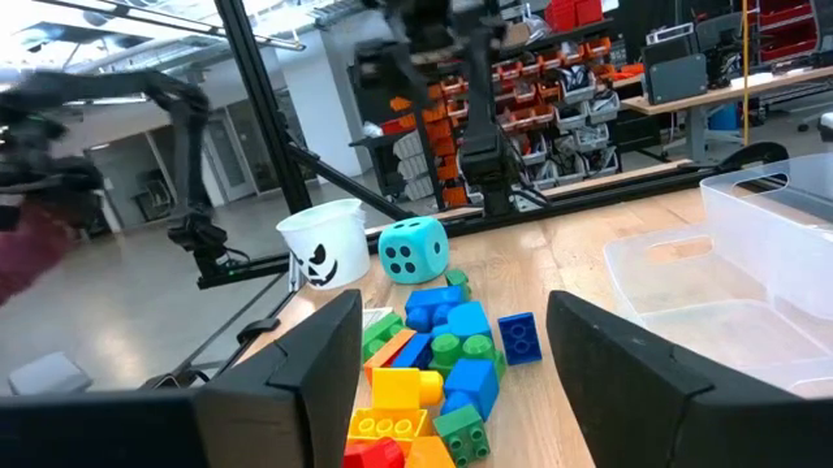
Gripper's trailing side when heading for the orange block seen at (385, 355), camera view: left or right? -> Right
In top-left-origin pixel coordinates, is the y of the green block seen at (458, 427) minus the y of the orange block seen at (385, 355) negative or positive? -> Positive
